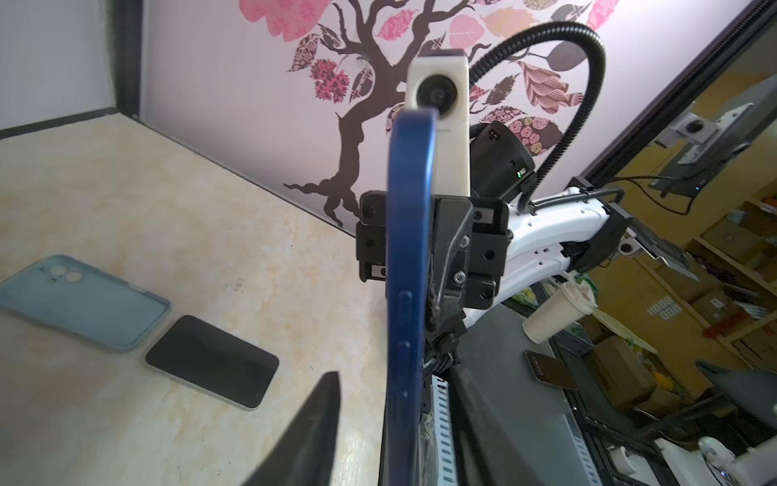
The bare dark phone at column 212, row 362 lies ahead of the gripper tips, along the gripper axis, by 0.185 m.
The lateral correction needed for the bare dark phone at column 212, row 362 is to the left.
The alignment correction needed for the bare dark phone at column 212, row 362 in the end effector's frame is 0.236 m left and 0.216 m down.
